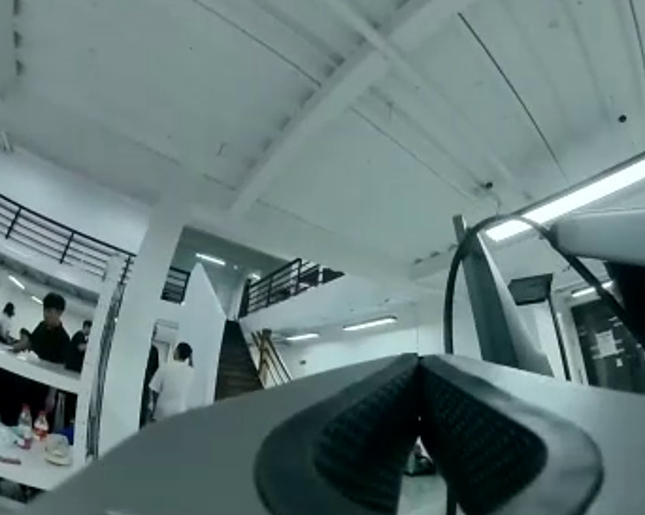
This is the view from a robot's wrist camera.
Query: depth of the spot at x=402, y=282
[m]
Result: 3.063 metres
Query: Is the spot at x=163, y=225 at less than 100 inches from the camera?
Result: yep
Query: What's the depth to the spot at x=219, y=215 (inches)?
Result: 85.0 inches
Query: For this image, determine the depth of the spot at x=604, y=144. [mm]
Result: 1158 millimetres
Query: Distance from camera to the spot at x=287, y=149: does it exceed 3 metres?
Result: nope
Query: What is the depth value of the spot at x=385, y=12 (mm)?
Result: 920 millimetres
